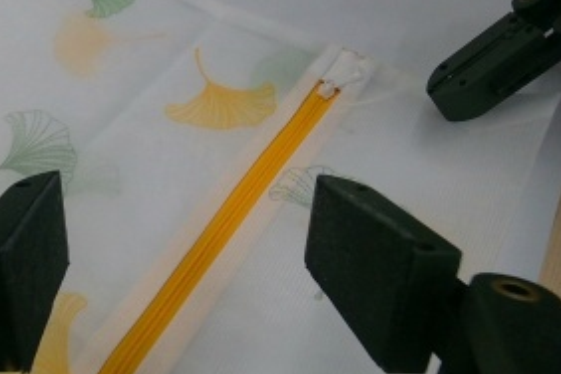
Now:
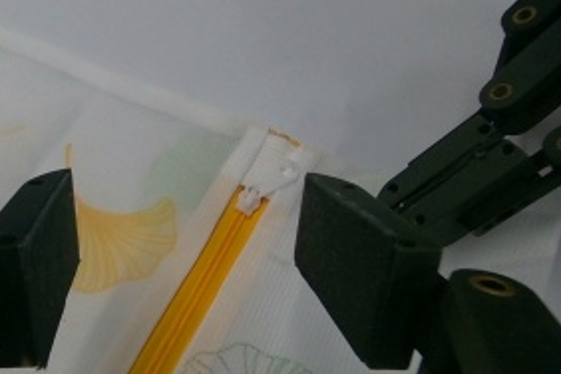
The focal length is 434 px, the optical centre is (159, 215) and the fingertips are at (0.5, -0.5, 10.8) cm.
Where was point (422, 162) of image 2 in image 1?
[467, 47]
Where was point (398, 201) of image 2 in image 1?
[447, 74]
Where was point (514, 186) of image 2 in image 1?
[531, 55]
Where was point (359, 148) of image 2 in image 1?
[409, 63]
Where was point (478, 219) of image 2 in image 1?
[503, 81]
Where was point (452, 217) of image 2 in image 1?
[485, 82]
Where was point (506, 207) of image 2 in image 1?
[524, 72]
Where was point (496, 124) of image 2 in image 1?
[522, 17]
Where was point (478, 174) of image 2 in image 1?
[507, 47]
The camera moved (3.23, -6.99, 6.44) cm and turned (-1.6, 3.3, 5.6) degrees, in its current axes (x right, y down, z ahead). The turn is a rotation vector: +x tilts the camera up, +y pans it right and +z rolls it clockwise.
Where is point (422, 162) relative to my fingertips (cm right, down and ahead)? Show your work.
Same point in image 1: (467, 47)
Lens distortion: small
Without the rotation = (467, 47) rotated by (1.6, -3.3, -5.6) degrees = (417, 12)
Parallax in y = 12 − 162 = -150 px
Pixels from centre = 12 − 215 = -203 px
Depth = (focal length × move down − pixels from centre × move ahead) ÷ parallax = (434 × (-6.99) − (-203) × 6.44) ÷ (-150) = (-3033.66 − (-1307.32)) ÷ (-150) = -1726.34 ÷ (-150) = 11.5 cm
Right of the camera = (x − centre x) × depth ÷ focal length = (422 − 159) × 11.5 ÷ 434 = 7.0 cm
Down from the camera = (y − centre y) × depth ÷ focal length = (162 − 215) × 11.5 ÷ 434 = -1.4 cm
Offset = (right, down, depth) − fingertips = (7.0, -1.4, 11.5) − (0.5, -0.5, 10.8) = (6.5, -0.9, 0.7) cm
If I closed now, would that point be between the fingertips? no
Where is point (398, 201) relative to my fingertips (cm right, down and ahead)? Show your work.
Same point in image 1: (447, 74)
Lens distortion: small
Without the rotation = (447, 74) rotated by (1.6, -3.3, -5.6) degrees = (400, 40)
Parallax in y = 40 − 201 = -161 px
Pixels from centre = 40 − 215 = -175 px
Depth = (focal length × move down − pixels from centre × move ahead) ÷ parallax = (434 × (-6.99) − (-175) × 6.44) ÷ (-161) = (-3033.66 − (-1127)) ÷ (-161) = -1906.66 ÷ (-161) = 11.8 cm
Right of the camera = (x − centre x) × depth ÷ focal length = (398 − 159) × 11.8 ÷ 434 = 6.5 cm
Down from the camera = (y − centre y) × depth ÷ focal length = (201 − 215) × 11.8 ÷ 434 = -0.4 cm
Offset = (right, down, depth) − fingertips = (6.5, -0.4, 11.8) − (0.5, -0.5, 10.8) = (6.0, 0.1, 1.0) cm
If I closed now, would that point be between the fingertips? no
